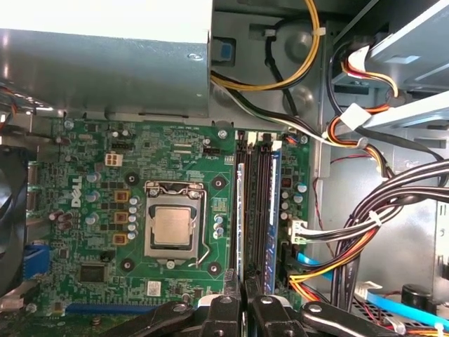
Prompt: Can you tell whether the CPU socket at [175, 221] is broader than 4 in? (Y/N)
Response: N

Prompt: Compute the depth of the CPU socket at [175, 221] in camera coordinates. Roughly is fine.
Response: ~24 cm

